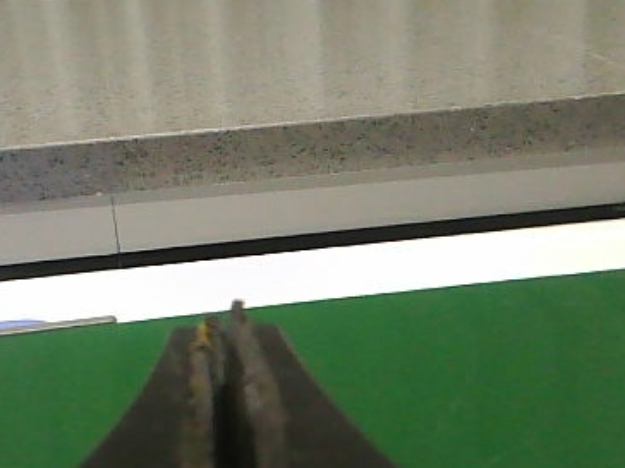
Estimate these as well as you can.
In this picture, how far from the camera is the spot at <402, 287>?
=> The picture puts the spot at <402, 287> at a depth of 54.2 centimeters.
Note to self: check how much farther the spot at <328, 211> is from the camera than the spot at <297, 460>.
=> In this image, the spot at <328, 211> is behind the spot at <297, 460> by roughly 51.7 centimeters.
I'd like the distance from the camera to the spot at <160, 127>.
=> The spot at <160, 127> lies at roughly 55.0 centimeters from the camera.
